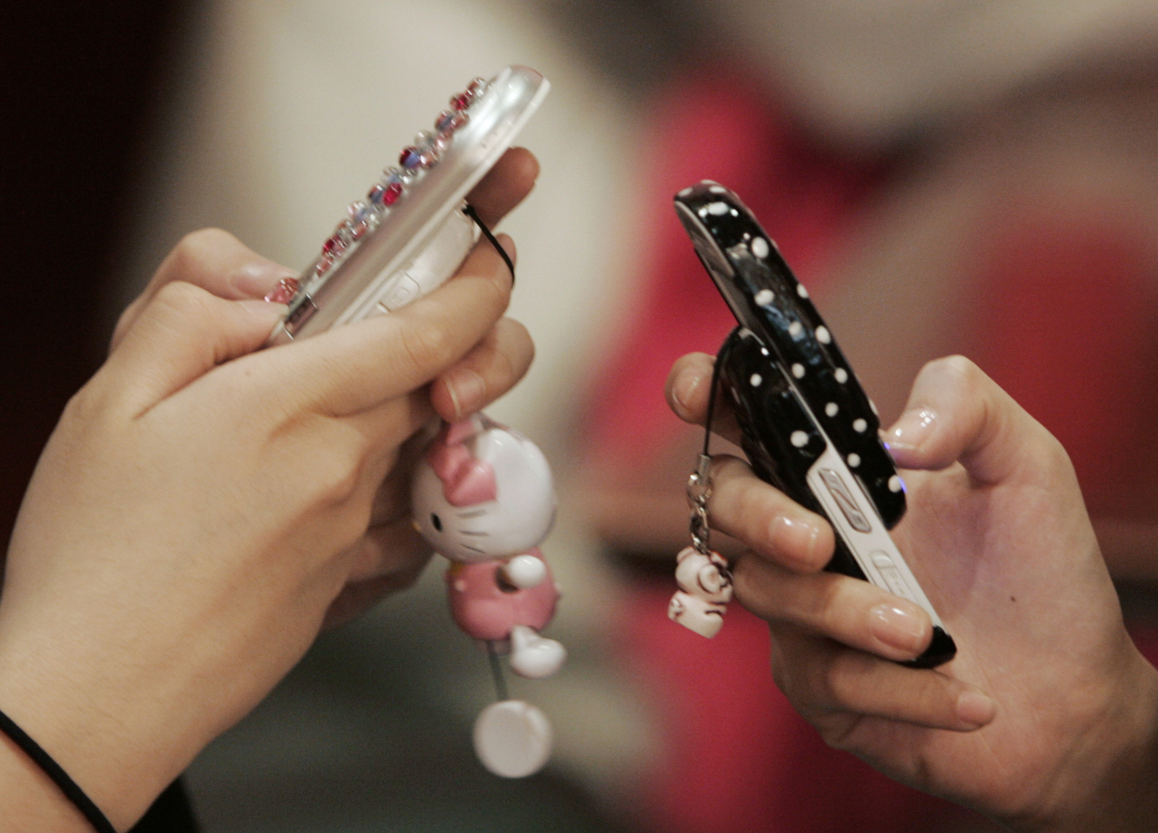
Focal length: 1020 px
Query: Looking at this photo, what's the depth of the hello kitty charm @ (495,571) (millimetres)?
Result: It's 297 mm away.
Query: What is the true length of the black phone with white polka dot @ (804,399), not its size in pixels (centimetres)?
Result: close to 12.3 cm
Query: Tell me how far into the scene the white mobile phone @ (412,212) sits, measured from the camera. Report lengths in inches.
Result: Roughly 9.9 in from the viewpoint.
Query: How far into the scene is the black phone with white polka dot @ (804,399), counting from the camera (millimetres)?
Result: It's 230 mm away.
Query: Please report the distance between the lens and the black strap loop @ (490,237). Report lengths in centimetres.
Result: 28.0 cm, roughly.
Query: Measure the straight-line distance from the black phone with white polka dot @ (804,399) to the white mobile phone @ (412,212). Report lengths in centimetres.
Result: About 10.6 cm.
